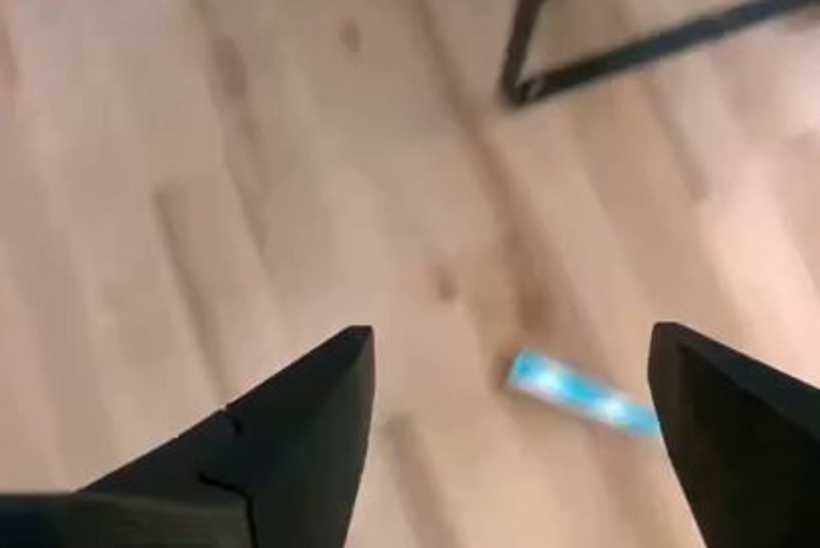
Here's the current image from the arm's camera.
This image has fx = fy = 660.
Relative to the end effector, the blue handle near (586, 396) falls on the right.
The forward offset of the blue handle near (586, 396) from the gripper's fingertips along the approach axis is 181 millimeters.
